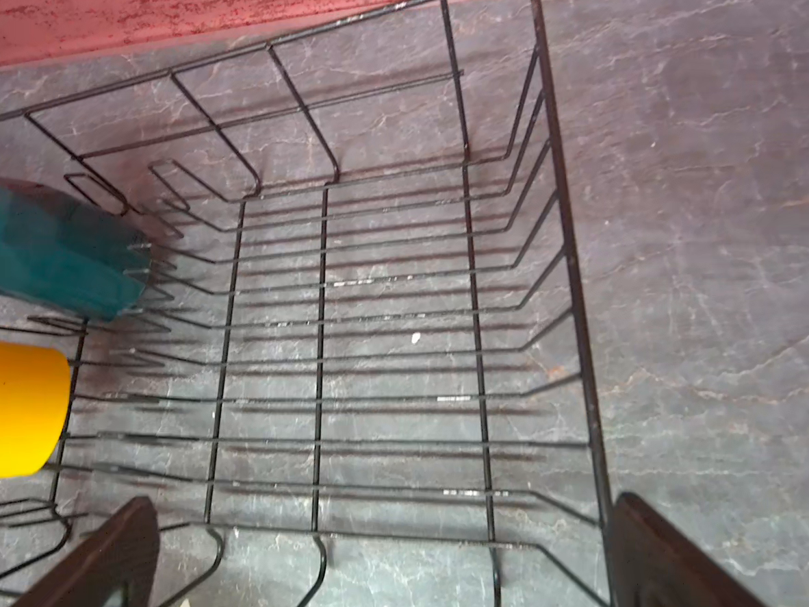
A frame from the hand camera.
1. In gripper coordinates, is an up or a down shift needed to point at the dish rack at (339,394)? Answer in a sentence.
In the end effector's frame, the vertical direction toward the dish rack at (339,394) is down.
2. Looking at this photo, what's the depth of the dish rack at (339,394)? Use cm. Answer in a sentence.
The distance from the camera to the dish rack at (339,394) is 33.7 centimeters.
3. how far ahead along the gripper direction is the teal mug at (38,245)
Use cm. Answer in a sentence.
The axial distance from the jaws to the teal mug at (38,245) is 21.5 centimeters.
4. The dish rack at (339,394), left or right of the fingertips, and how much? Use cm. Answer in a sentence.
With respect to the gripper tips, the lateral displacement of the dish rack at (339,394) is 2.8 centimeters to the left.
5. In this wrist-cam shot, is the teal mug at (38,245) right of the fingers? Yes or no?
no
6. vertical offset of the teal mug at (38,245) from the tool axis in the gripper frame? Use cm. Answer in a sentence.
The up/down offset of the teal mug at (38,245) from the tool axis, in the end effector's frame, is 3.9 centimeters down.
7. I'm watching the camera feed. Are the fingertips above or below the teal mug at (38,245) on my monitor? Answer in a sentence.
In the image, the fingertips are below the teal mug at (38,245).
